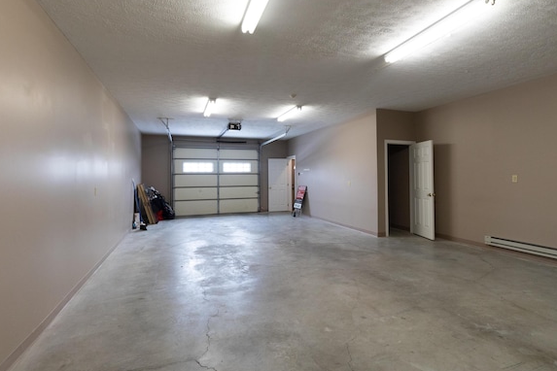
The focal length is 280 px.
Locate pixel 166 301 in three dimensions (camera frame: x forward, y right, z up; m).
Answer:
(2.95, -1.15, -1.19)

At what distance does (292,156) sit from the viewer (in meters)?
10.2

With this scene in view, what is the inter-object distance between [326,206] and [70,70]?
21.3ft

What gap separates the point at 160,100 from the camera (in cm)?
514

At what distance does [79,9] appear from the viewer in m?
2.42

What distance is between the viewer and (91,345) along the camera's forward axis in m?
2.20

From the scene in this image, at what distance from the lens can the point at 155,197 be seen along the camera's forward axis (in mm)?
8601

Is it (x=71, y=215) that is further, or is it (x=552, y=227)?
(x=552, y=227)

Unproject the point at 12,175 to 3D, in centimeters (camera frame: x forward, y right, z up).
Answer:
(196, -180, 7)

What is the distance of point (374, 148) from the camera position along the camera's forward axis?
5.84 m

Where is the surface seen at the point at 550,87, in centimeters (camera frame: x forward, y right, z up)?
(381, 388, 139)

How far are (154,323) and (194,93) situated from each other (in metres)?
3.57

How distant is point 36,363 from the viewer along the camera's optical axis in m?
1.98

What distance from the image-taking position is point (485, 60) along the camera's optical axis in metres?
3.36

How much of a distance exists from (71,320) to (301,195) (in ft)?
24.0

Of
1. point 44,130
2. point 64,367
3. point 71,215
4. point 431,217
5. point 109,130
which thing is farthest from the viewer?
point 431,217

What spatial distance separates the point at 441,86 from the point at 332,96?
1.74 m

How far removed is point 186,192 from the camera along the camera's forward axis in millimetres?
9640

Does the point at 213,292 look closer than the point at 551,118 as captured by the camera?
Yes

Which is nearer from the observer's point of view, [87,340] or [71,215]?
[87,340]

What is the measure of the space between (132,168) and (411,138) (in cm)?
666

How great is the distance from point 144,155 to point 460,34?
893 centimetres

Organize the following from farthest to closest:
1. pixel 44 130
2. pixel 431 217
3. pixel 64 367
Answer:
pixel 431 217 → pixel 44 130 → pixel 64 367
